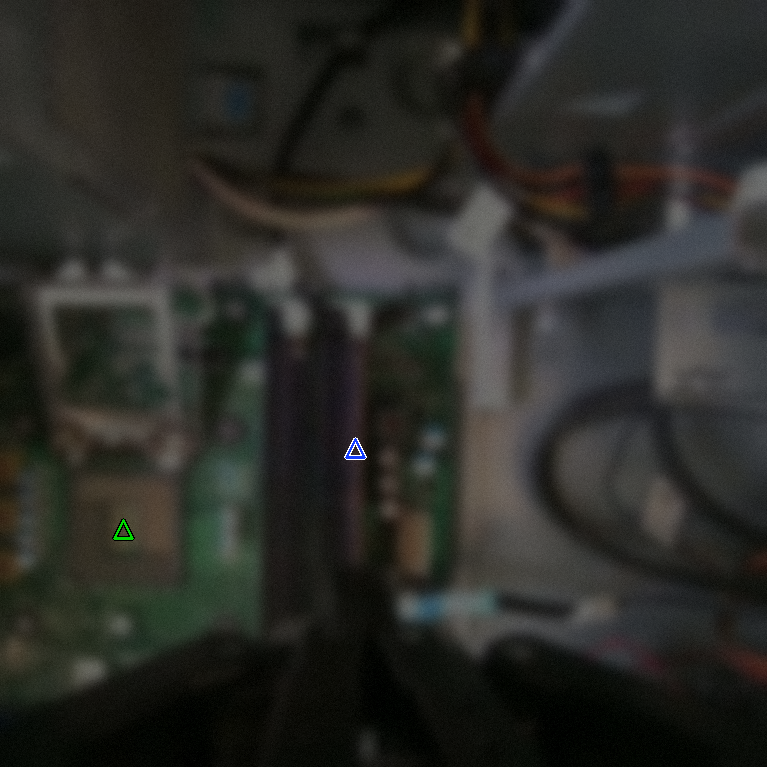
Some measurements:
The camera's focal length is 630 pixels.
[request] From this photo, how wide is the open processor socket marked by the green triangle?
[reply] 4.0 centimeters
